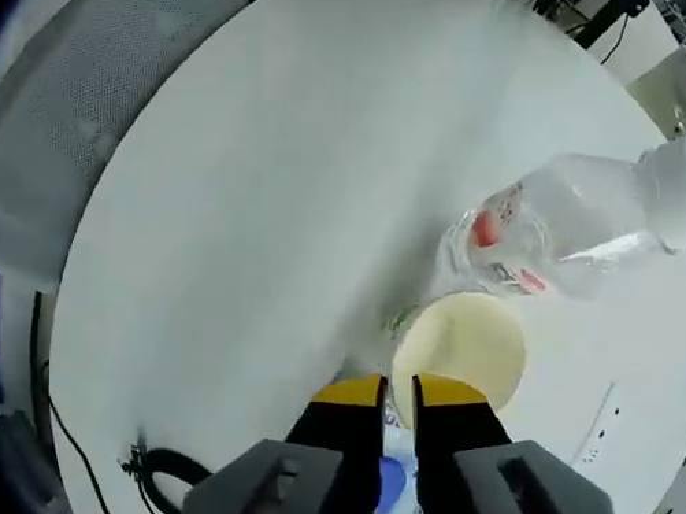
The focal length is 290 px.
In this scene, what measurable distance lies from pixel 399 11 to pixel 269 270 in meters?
0.30

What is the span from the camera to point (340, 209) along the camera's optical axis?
203mm

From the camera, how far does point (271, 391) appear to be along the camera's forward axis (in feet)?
0.62

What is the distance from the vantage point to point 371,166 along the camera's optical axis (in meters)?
0.21

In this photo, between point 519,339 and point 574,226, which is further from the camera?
point 519,339

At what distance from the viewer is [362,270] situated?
198 mm

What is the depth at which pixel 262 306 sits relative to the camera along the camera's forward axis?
195 mm

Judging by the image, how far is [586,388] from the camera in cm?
18.8

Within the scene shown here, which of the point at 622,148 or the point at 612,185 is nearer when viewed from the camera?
the point at 612,185

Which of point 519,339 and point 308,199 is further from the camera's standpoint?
point 308,199

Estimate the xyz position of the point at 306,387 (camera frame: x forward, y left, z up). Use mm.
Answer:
(189, 29, -91)

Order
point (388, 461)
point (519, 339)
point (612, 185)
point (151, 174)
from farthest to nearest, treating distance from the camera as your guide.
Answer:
point (151, 174) > point (388, 461) > point (519, 339) > point (612, 185)

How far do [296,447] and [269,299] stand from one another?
0.460 ft

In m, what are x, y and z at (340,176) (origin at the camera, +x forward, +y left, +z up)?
(0.206, 0.003, 0.059)

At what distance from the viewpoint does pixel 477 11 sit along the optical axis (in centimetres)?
23.6

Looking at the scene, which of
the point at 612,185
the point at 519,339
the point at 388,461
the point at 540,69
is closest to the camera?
the point at 612,185

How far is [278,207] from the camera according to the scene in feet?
0.67

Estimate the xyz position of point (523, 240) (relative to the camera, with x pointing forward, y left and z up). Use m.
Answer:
(0.093, -0.067, 0.006)

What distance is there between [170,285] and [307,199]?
4.98 inches

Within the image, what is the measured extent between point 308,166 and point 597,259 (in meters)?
0.19

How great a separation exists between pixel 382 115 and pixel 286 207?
0.11 m

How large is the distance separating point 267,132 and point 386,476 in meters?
0.28

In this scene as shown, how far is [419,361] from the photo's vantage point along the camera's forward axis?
0.12 meters
